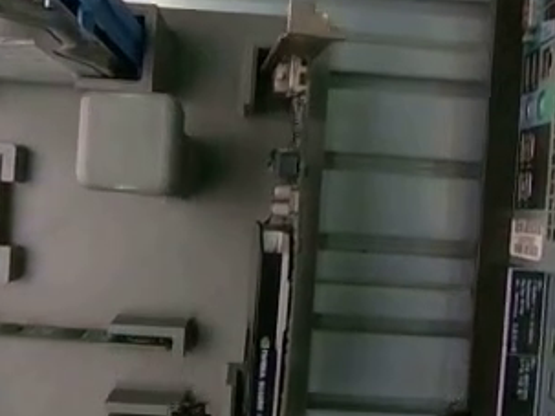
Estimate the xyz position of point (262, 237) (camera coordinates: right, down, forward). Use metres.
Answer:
(-0.006, 0.011, 0.280)

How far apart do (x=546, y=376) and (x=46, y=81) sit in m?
0.269

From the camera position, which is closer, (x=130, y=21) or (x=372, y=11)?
(x=130, y=21)

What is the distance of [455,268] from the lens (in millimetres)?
355

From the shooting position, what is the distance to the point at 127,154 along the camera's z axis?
0.208m

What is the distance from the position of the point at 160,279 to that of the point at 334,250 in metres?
0.086

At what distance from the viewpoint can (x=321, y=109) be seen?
350mm

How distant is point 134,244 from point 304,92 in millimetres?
125

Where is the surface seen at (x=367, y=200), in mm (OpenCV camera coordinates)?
(44, -3, 356)

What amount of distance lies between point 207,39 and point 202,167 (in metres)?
0.062

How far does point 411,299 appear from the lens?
0.356m

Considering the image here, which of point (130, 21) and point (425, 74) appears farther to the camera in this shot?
point (425, 74)

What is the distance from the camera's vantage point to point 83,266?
347 mm

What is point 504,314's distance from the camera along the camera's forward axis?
33.9cm

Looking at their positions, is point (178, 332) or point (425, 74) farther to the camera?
point (425, 74)

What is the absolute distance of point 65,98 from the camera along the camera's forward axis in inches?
13.60

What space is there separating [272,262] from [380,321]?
4.09 inches

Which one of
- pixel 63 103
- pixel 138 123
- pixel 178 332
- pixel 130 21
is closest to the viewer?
pixel 138 123

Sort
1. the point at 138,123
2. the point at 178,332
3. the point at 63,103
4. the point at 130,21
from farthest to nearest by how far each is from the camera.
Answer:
the point at 63,103
the point at 178,332
the point at 130,21
the point at 138,123

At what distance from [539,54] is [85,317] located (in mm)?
244

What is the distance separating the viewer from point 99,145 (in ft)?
0.683

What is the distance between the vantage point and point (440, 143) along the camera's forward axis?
35.5 centimetres

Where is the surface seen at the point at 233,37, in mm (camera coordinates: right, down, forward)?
(-21, -82, 348)
